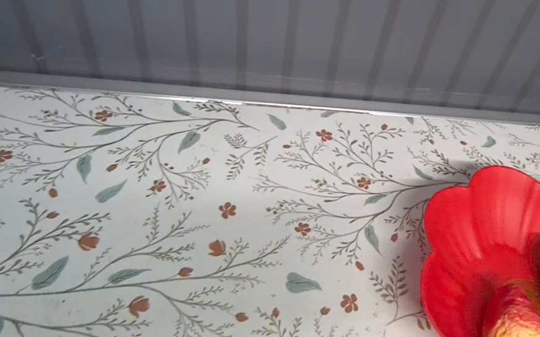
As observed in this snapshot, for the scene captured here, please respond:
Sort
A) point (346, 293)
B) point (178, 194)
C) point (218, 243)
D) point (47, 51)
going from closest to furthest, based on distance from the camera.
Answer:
point (346, 293)
point (218, 243)
point (178, 194)
point (47, 51)

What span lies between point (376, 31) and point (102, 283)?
377 mm

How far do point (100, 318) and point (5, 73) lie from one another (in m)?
0.319

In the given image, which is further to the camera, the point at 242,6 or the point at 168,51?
the point at 168,51

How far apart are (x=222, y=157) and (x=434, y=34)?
0.953 ft

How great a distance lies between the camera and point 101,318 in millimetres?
348

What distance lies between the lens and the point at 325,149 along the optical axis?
1.551ft

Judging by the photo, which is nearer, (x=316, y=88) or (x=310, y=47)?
(x=310, y=47)

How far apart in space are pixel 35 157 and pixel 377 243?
13.29 inches

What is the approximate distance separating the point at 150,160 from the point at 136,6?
0.532 feet

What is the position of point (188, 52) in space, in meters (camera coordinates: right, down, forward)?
(-0.091, -0.129, 0.523)

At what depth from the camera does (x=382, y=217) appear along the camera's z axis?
419mm

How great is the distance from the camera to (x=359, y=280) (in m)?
0.374

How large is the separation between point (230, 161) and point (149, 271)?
0.436ft

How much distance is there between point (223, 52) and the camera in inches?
20.50

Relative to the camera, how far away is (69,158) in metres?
0.443

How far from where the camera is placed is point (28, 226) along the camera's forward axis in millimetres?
395

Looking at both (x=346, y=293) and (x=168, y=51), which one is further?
(x=168, y=51)

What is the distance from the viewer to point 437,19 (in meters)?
0.474

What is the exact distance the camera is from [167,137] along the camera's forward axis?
0.469 metres

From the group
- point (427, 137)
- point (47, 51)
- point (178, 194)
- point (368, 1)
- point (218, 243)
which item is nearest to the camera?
point (218, 243)

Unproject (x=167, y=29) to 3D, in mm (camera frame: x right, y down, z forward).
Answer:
(-110, -148, 502)

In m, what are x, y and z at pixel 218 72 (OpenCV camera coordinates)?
(-0.059, -0.113, 0.543)
